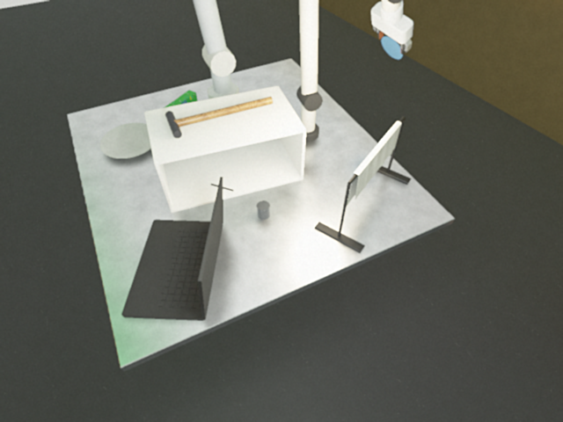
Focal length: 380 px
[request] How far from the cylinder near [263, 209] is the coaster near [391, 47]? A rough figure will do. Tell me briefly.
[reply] 0.7 m or so.
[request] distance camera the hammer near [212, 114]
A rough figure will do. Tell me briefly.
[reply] It's roughly 1.2 m from the lens.
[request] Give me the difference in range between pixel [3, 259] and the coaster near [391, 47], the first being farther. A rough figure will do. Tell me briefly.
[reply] Estimated 0.8 m.
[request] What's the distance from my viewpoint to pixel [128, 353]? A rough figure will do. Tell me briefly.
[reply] About 0.9 m.
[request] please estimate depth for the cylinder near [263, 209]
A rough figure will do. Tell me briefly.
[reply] Looks like 1.2 m.
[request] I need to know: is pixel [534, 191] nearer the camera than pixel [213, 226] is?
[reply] no
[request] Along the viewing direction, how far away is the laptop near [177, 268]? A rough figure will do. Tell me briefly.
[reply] The laptop near [177, 268] sits about 1.1 m away.
